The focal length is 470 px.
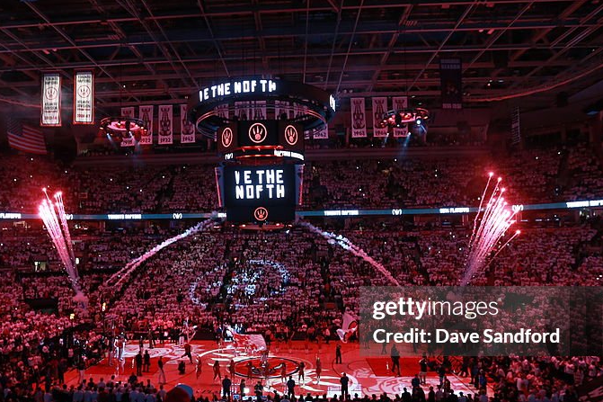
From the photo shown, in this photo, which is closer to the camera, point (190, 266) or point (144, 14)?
point (144, 14)

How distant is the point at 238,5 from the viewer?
62.7ft

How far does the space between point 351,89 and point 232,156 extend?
14655mm

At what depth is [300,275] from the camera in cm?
3501

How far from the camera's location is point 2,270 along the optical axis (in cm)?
3358

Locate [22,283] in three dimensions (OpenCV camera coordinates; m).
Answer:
(-19.77, 5.83, 32.01)

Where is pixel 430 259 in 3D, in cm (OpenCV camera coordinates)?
(970, 449, 3677)

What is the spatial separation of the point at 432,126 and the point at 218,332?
24855 millimetres

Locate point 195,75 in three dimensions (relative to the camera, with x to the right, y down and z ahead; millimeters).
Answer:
(-6119, -7124, 27045)

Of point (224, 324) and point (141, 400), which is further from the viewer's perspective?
point (224, 324)

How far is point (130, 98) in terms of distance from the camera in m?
30.9

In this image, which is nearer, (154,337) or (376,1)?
(376,1)

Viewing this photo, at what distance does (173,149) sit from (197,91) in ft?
95.3

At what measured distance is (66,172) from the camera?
44.0m

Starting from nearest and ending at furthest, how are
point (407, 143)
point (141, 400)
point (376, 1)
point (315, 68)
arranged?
point (141, 400) → point (376, 1) → point (315, 68) → point (407, 143)

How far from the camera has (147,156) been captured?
44.5 metres

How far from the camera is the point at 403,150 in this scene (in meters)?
43.9

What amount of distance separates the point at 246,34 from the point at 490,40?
1144 cm

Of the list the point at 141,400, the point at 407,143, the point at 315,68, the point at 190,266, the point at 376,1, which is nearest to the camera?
the point at 141,400

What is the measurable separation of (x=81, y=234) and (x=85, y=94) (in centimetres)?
2549

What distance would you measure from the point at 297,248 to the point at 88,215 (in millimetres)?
18819

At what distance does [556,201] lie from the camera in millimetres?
37516

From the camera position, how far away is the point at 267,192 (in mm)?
17351
